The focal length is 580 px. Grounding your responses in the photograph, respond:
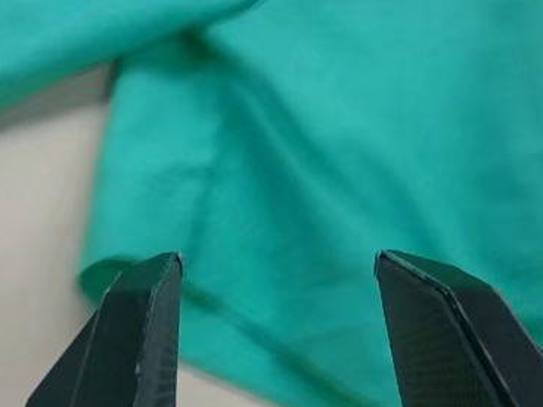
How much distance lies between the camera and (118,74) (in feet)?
0.607

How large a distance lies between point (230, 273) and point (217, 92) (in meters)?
0.054

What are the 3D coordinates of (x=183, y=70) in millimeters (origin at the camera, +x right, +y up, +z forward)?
(-27, 41, 179)

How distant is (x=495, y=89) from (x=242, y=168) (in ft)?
0.302

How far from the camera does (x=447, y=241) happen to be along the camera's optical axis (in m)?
0.165

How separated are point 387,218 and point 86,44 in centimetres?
10.5

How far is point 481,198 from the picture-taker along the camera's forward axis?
0.177 meters

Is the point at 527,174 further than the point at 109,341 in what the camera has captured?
Yes

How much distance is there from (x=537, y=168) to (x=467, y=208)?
0.089ft

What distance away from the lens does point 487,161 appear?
0.602ft

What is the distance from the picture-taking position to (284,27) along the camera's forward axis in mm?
187

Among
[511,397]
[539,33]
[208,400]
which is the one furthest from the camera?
[539,33]

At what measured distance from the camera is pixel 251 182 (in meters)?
0.165

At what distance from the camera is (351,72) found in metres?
0.189

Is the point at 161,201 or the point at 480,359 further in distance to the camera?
the point at 161,201

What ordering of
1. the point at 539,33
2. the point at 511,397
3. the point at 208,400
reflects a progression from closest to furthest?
the point at 511,397
the point at 208,400
the point at 539,33

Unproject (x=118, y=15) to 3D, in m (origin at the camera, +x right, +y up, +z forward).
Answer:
(-0.048, 0.059, 0.181)

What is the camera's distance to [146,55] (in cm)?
18.6

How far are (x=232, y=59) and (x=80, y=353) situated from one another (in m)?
0.122

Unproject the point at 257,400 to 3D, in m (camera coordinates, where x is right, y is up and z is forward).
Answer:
(-0.004, -0.052, 0.153)

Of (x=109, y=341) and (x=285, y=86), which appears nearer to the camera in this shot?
(x=109, y=341)

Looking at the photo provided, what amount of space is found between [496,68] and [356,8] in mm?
51

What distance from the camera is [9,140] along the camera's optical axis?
17.0cm
